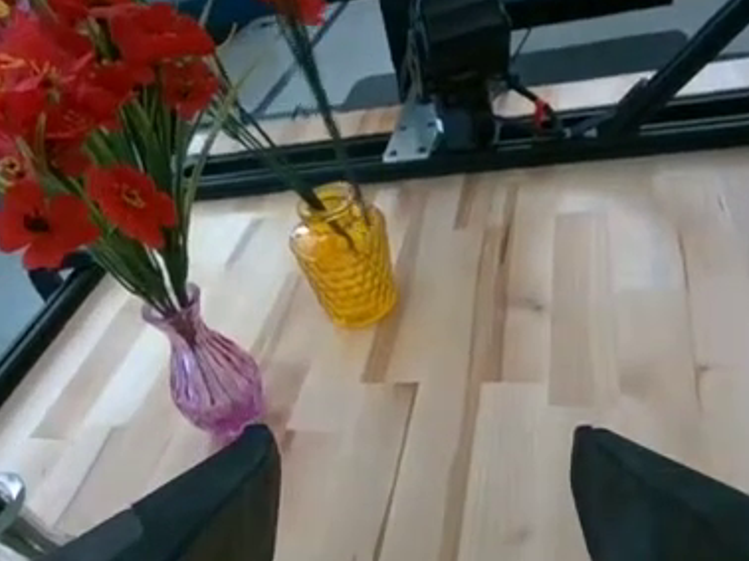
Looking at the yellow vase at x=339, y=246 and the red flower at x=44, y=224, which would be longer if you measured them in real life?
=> The yellow vase.
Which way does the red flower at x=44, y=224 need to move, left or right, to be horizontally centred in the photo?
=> Right.
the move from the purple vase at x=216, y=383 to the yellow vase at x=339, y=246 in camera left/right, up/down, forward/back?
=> 7.7 centimeters to the right, then 9.6 centimeters up, then 4.9 centimeters forward.
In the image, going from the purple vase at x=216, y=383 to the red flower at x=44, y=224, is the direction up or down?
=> Up.
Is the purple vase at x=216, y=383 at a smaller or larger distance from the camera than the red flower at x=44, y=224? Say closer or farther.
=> Farther.
